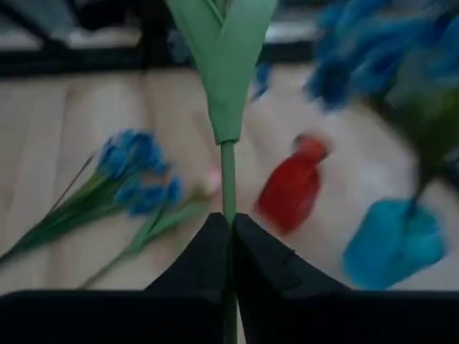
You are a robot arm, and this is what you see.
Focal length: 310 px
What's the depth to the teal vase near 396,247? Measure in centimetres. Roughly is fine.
27 centimetres.
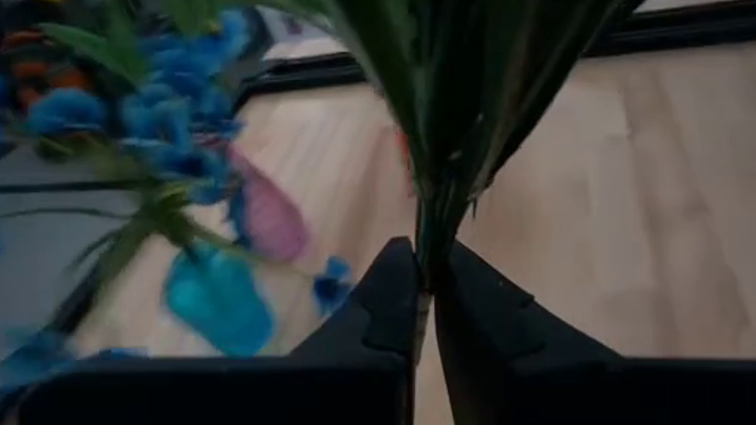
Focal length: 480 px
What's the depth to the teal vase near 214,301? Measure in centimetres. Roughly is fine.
36 centimetres.
